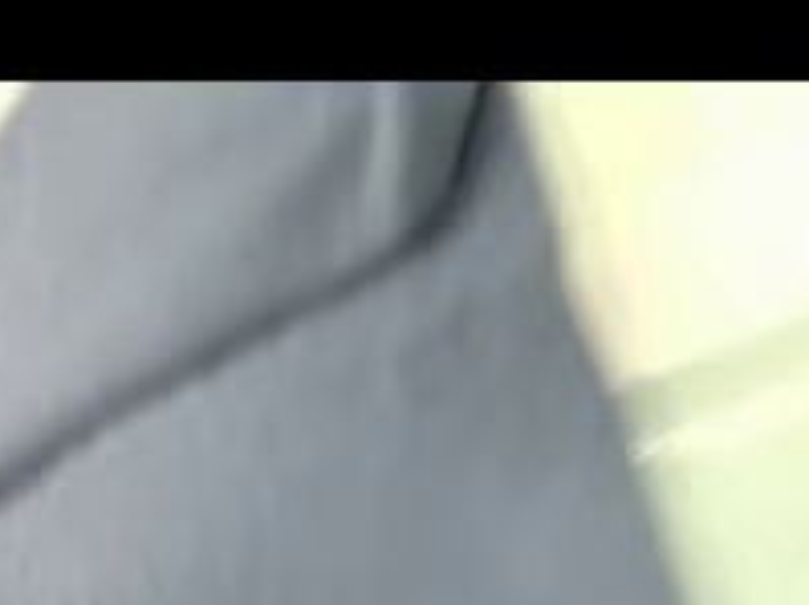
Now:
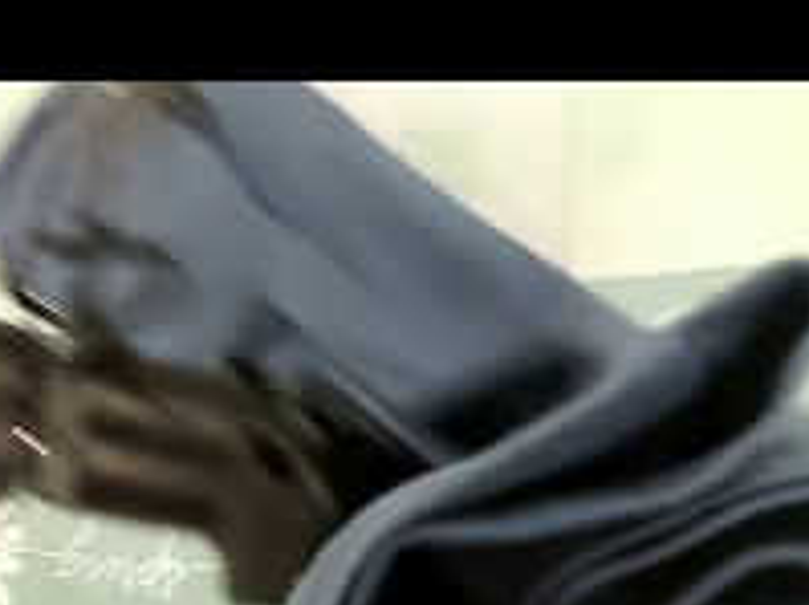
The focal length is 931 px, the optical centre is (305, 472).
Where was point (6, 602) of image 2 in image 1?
out of view
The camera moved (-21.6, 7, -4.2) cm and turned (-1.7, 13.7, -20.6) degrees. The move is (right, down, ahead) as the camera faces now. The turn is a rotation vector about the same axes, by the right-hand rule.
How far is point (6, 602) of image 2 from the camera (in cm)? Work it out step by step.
Same point in image 1: out of view, so can't triangulate
Depth by eye ≈ 59.1 cm
